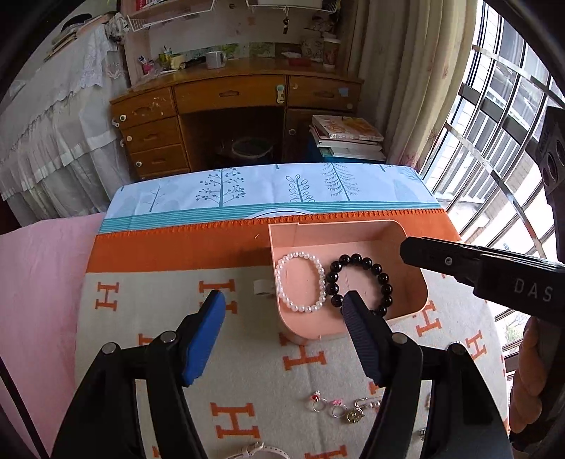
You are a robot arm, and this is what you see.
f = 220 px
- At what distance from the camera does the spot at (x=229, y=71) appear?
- 701 millimetres
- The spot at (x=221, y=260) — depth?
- 273 millimetres
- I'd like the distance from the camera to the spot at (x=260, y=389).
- 187 millimetres
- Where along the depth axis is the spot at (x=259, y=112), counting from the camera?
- 1003 millimetres
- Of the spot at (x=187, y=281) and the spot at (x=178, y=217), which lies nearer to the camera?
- the spot at (x=187, y=281)
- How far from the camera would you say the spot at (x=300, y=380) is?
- 193 millimetres
